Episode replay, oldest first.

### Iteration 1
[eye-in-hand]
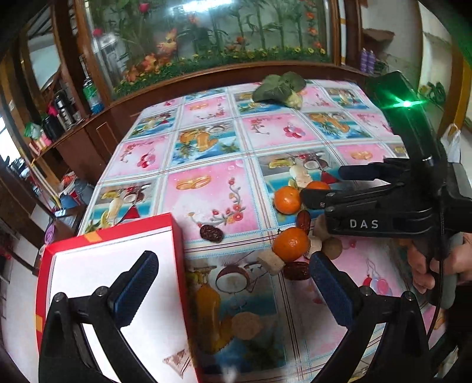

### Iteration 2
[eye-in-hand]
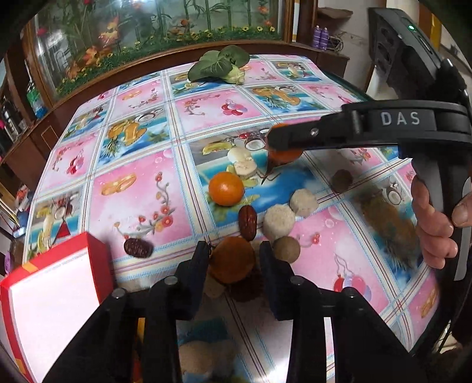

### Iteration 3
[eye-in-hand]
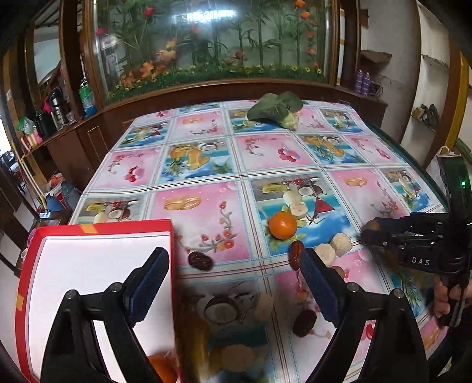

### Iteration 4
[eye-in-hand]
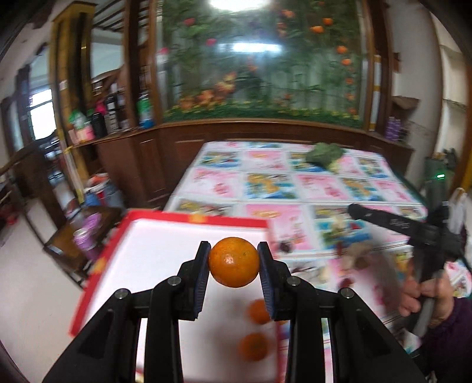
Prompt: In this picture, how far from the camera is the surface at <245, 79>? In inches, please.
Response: ~45.0 inches

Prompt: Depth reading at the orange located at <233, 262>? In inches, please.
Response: ~3.9 inches

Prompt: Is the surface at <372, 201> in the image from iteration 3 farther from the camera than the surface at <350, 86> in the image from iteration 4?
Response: no

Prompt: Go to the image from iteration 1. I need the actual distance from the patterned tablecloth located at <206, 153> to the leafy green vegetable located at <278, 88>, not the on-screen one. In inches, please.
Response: ~9.8 inches

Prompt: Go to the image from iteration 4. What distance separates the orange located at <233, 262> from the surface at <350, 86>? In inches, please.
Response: ~67.0 inches

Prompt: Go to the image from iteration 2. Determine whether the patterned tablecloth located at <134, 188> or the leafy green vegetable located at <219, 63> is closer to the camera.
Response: the patterned tablecloth

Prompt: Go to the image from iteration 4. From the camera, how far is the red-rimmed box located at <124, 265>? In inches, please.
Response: ~9.4 inches

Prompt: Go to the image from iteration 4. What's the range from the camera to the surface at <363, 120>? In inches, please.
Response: ~46.3 inches

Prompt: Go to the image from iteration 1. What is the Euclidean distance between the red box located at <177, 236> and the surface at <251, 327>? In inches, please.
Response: ~4.7 inches

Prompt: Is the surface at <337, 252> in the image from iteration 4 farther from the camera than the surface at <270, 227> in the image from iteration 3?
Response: yes

